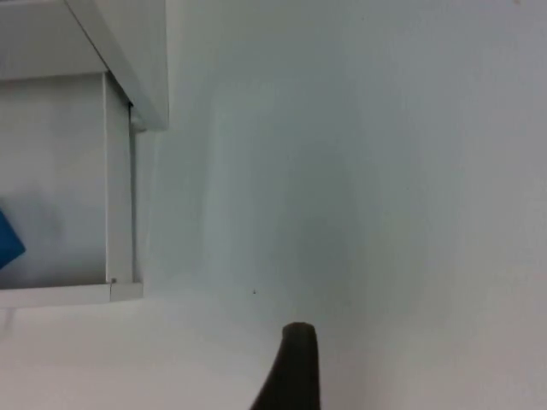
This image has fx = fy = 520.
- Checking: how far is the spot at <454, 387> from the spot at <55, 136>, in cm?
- 37.1cm
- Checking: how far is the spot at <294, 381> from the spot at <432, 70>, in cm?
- 41.4cm
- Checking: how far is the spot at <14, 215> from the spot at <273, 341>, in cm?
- 23.0cm
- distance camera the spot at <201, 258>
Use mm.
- 409mm
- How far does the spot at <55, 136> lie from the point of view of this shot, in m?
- 0.439m
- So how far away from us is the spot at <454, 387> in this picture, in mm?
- 378mm
